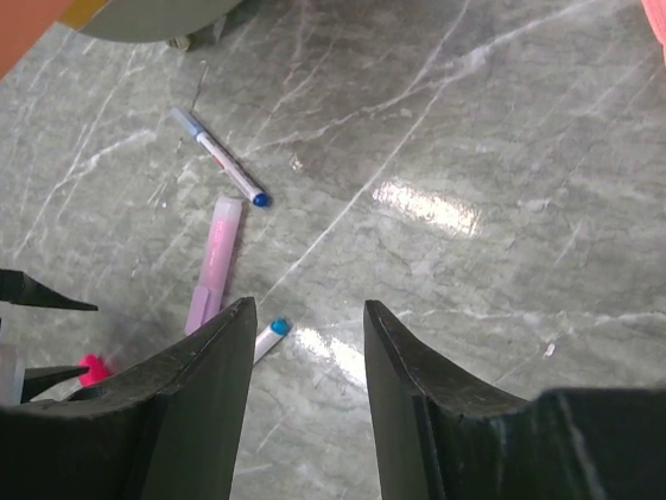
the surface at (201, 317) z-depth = 362 mm.
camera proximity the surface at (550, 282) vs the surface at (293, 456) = The surface at (550, 282).
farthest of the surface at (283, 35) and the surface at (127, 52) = The surface at (127, 52).
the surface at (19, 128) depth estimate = 551 mm.
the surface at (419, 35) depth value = 321 mm.
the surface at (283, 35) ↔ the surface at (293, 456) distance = 325 mm.
